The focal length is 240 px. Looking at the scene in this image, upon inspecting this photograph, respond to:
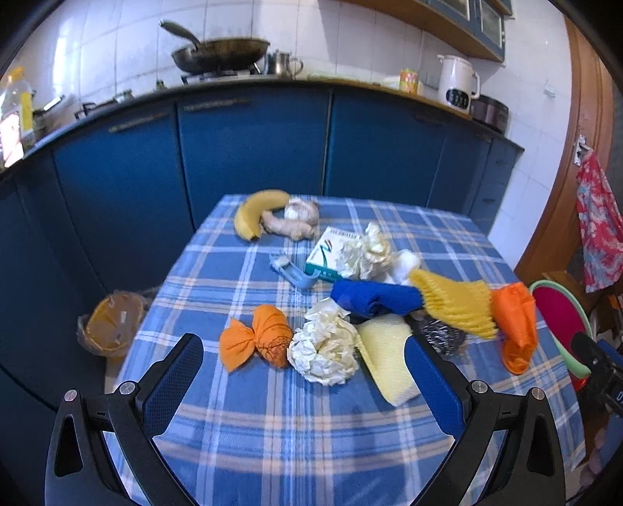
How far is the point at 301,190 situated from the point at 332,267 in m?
0.443

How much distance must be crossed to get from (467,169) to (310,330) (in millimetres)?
1070

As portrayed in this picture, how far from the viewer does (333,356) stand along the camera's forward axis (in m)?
0.166

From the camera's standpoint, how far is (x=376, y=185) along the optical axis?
733mm

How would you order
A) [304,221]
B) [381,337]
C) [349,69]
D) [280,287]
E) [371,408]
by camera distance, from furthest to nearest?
[349,69], [304,221], [280,287], [381,337], [371,408]

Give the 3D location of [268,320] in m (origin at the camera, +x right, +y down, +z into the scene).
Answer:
(-0.033, 0.048, 0.206)

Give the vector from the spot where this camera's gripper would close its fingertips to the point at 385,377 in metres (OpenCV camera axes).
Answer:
(0.063, 0.055, 0.040)

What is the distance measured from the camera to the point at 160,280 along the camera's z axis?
66.7 cm

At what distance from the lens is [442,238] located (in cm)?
37.8

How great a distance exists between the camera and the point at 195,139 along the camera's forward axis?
18.44 inches

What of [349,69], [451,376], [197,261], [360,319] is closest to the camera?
[451,376]

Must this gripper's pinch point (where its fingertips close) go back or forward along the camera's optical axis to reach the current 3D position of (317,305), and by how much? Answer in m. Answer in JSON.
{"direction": "forward", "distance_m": 0.067}

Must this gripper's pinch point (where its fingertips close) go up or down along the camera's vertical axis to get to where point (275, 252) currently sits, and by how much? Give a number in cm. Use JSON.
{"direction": "up", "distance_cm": 5.3}

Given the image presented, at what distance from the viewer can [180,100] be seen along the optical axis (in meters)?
0.393

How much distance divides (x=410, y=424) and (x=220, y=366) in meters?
0.172

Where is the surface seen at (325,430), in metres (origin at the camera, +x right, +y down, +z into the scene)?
(0.015, 0.127, 0.154)

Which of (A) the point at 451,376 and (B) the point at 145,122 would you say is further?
(B) the point at 145,122

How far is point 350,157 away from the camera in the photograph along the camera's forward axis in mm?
637

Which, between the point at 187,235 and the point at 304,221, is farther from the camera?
the point at 187,235

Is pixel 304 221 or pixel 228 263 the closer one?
pixel 228 263

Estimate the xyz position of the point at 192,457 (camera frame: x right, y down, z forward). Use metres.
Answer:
(-0.086, 0.144, 0.123)

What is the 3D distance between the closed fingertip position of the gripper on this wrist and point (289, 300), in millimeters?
129

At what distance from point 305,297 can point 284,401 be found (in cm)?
11.8

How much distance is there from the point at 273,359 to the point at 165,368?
0.412 feet

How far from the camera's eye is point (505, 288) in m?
0.218

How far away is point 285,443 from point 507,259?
1.657 m

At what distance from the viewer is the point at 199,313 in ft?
0.769
